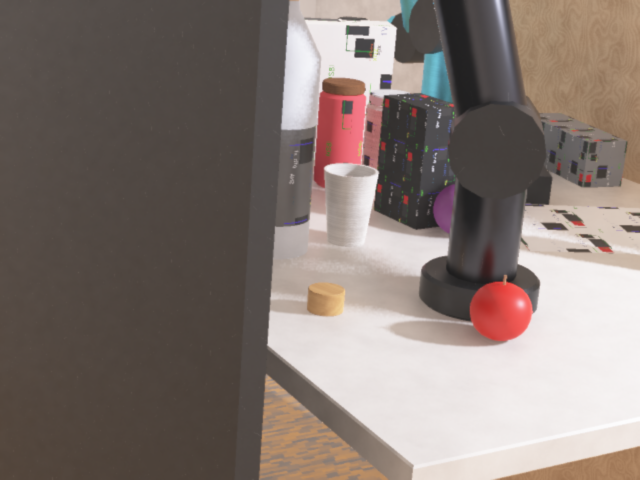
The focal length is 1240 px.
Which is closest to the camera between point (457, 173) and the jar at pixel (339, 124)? point (457, 173)
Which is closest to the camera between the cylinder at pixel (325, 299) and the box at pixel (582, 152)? cylinder
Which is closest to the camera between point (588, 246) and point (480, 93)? point (480, 93)
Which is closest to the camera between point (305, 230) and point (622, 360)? point (622, 360)
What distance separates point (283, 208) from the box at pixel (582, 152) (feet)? 2.0
